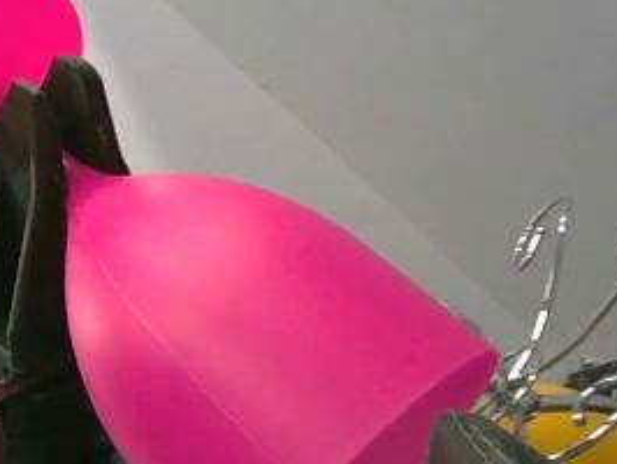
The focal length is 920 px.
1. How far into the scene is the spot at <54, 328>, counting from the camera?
Maybe 25.3cm.
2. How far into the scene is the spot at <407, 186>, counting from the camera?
Maybe 108.4cm.
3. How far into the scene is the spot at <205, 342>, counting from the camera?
Maybe 18.0cm.
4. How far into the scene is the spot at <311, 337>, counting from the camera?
Maybe 17.8cm.
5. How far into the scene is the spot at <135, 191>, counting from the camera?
Maybe 22.0cm.
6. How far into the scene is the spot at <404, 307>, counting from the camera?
Maybe 19.1cm.
